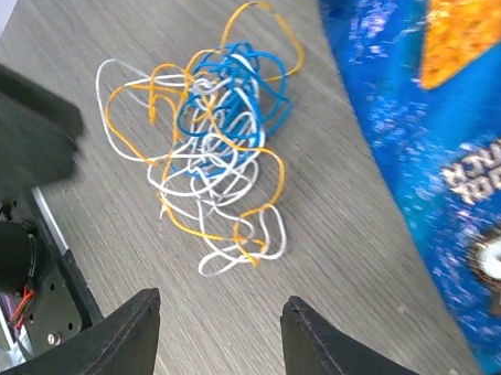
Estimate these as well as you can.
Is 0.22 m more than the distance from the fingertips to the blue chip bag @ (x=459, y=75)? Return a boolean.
True
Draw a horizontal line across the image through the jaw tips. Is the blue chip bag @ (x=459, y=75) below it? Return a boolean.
False
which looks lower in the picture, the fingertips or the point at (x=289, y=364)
The point at (x=289, y=364)
